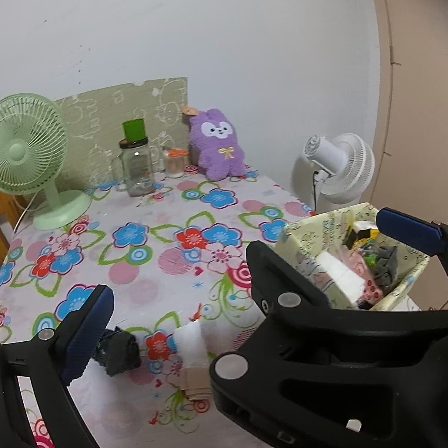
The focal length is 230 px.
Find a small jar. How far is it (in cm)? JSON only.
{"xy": [174, 163], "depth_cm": 61.1}
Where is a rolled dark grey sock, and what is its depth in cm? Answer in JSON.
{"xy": [117, 352], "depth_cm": 20.7}
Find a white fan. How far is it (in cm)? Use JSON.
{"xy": [341, 167], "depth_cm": 68.9}
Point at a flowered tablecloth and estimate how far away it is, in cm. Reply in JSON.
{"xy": [156, 263], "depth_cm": 37.0}
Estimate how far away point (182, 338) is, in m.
0.24
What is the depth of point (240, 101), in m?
0.65
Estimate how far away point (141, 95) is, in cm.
55.1
